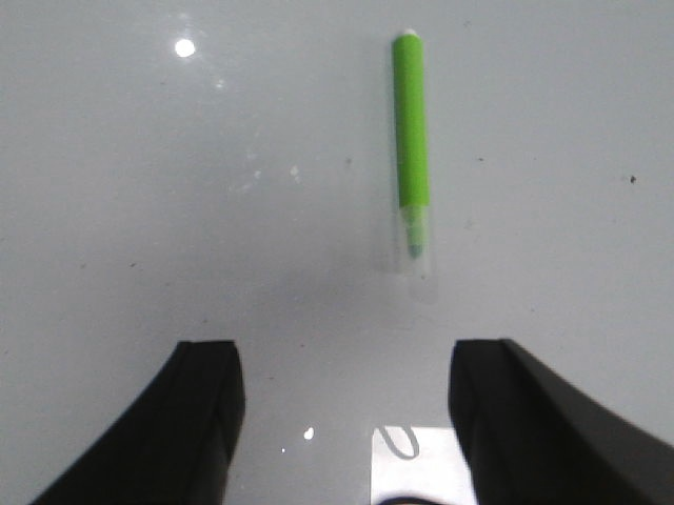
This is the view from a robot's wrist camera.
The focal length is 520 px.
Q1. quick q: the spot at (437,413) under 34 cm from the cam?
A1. Yes.

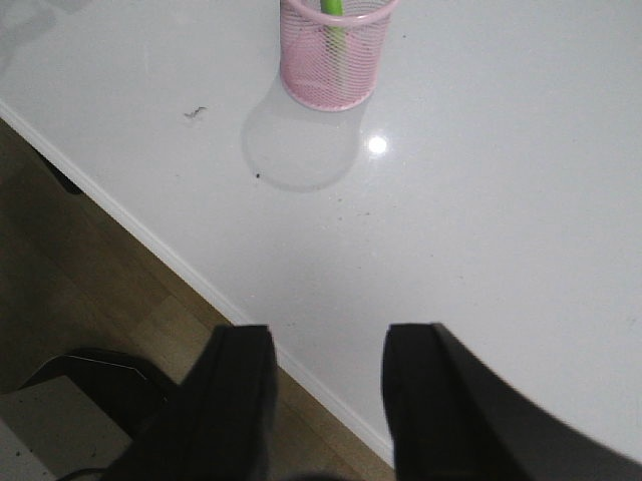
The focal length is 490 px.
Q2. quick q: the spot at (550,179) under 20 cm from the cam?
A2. No.

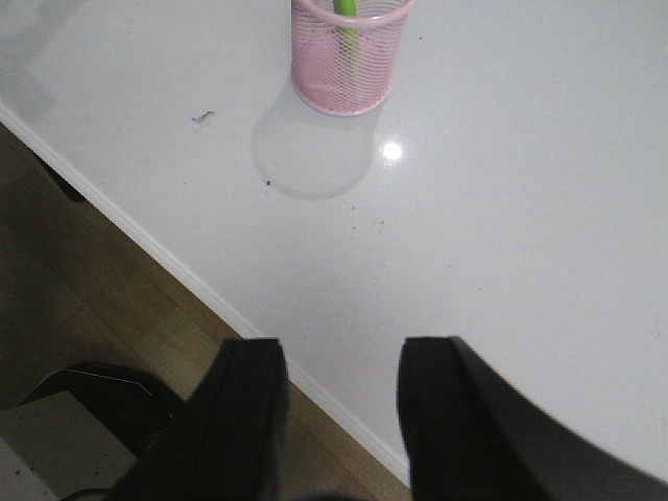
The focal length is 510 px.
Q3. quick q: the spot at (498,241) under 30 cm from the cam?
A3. No.

